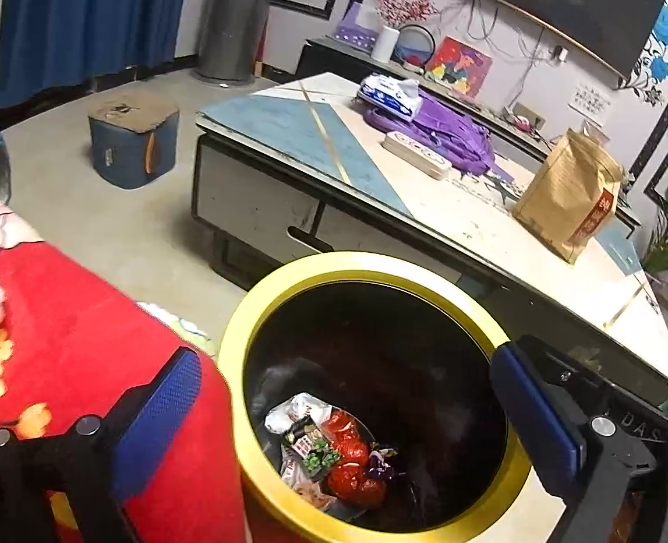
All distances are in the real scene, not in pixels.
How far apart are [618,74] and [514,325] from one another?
69.43 inches

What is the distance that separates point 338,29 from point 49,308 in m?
2.162

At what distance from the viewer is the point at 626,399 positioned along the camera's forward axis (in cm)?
10.7

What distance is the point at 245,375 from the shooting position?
0.255m

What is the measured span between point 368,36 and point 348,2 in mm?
325

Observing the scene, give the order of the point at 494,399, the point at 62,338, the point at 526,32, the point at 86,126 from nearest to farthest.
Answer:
the point at 62,338 < the point at 494,399 < the point at 86,126 < the point at 526,32

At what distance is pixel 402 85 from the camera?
83.8 centimetres

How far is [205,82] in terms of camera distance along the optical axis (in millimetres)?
1879

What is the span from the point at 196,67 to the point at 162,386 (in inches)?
99.84

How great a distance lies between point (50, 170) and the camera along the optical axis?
3.261 feet

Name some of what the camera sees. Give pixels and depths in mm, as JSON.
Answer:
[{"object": "low table", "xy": [465, 216], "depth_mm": 671}, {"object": "red floral blanket", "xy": [51, 338], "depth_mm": 129}, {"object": "brown paper bag", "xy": [569, 193], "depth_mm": 613}, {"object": "blue stool", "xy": [133, 140], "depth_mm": 947}]

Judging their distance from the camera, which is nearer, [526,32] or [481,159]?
[481,159]

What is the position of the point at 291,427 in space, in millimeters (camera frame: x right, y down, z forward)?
(-53, 194, 415)

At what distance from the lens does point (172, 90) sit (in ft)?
5.591

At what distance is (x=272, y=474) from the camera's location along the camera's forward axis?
0.621 ft

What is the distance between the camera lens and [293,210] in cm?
69.7

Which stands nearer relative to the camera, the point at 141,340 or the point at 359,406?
the point at 141,340

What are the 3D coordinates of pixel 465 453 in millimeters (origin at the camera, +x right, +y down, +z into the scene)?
(134, 190, 320)
